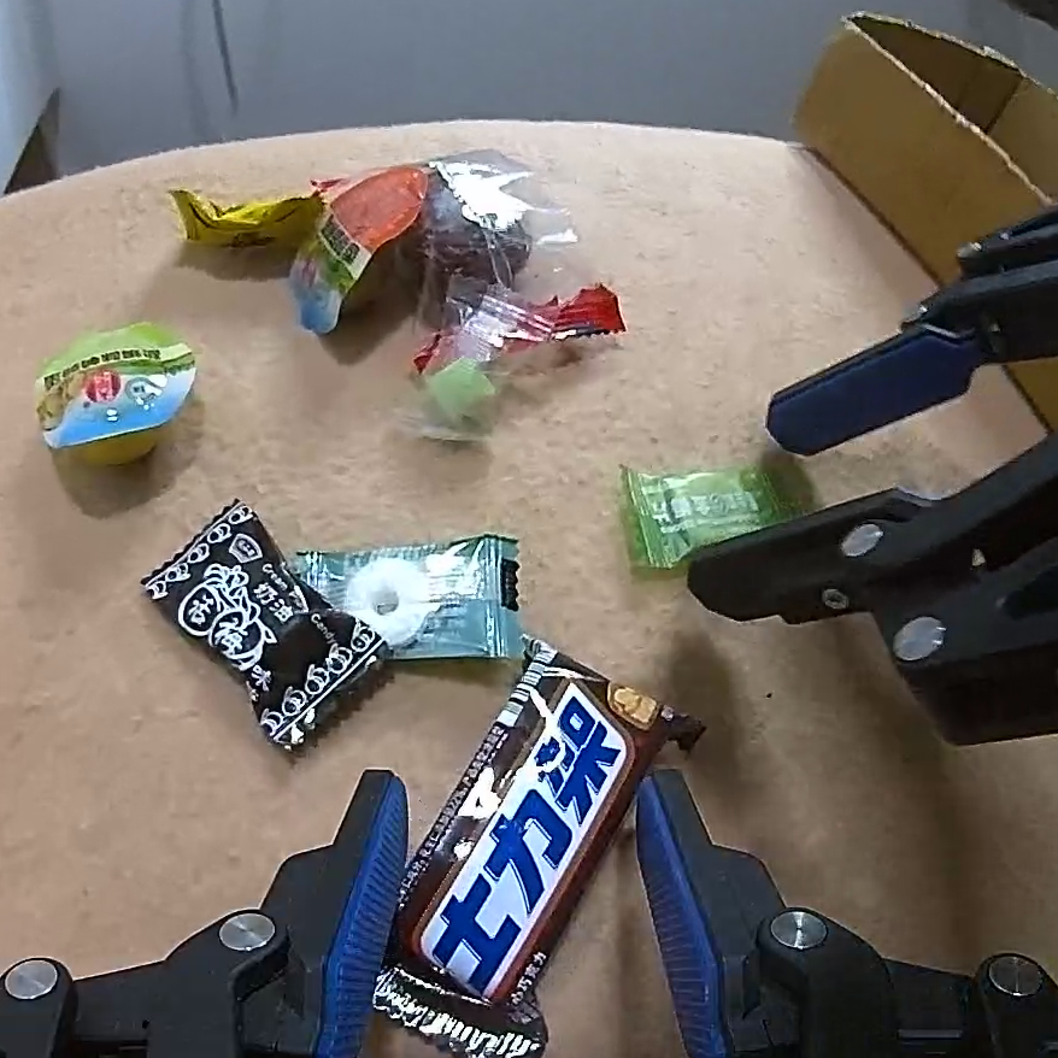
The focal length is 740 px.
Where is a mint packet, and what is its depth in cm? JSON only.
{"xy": [417, 595], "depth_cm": 14.3}
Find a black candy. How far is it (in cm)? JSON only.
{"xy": [260, 619], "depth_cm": 13.6}
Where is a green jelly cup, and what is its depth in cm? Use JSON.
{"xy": [116, 391], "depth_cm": 13.9}
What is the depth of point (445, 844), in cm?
11.7
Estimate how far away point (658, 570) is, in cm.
16.2
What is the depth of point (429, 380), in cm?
16.5
